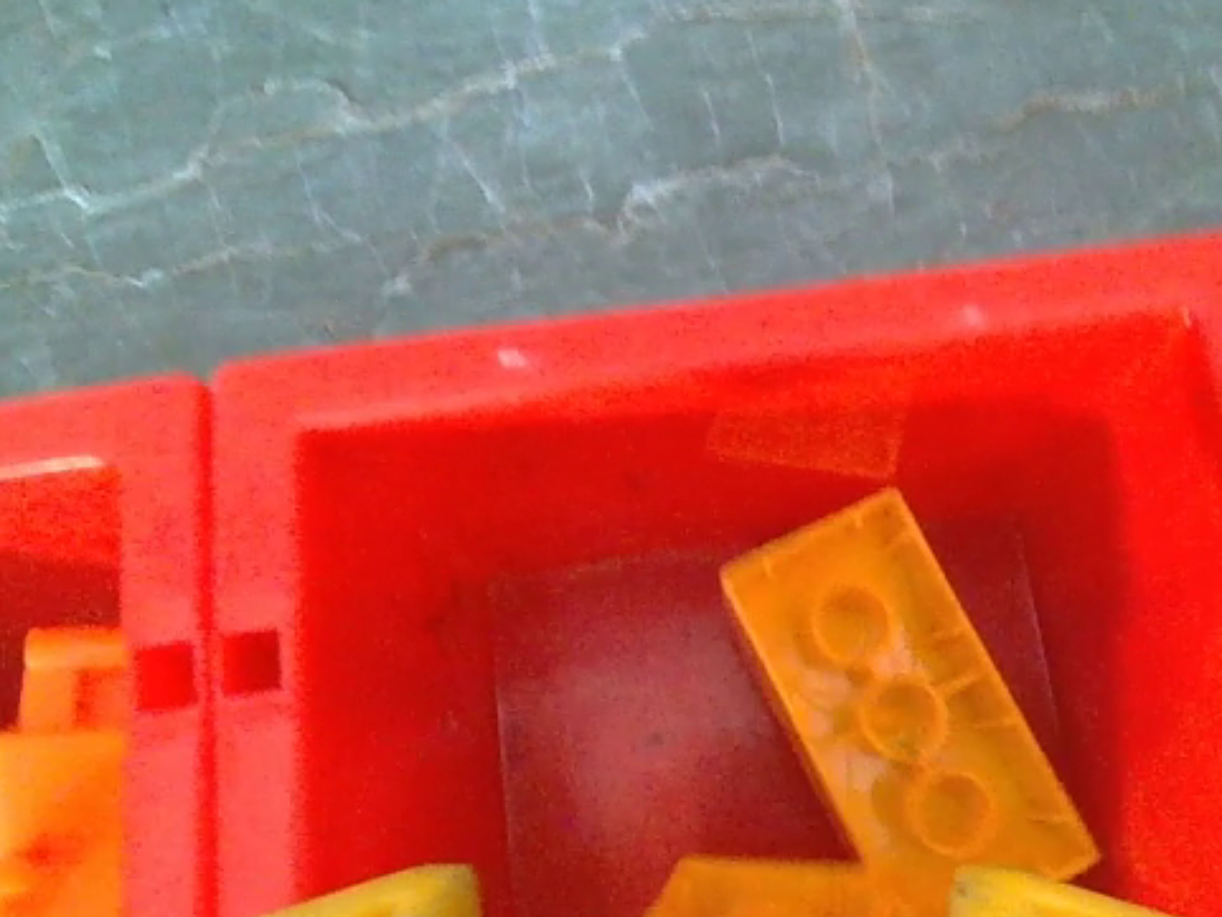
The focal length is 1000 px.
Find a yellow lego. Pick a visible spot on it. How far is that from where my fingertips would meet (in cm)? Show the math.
Where the fingertips would meet: pixel (715, 913), depth ≈ 9.3 cm
Yellow lego: pixel (931, 765), depth ≈ 14.4 cm
Ahead = object depth − fingertip depth = 14.4 − 9.3 = 5.1 cm
Right of the fingertips ≈ 3.1 cm
Down from the fingertips ≈ -0.3 cm
Straight-line distance = √(ahead² + right² + down²) = √(5.1² + 3.1² + (-0.3)²) = 6.0 cm
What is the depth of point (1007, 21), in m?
0.21
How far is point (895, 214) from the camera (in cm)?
20.0
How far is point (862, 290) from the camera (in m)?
0.11
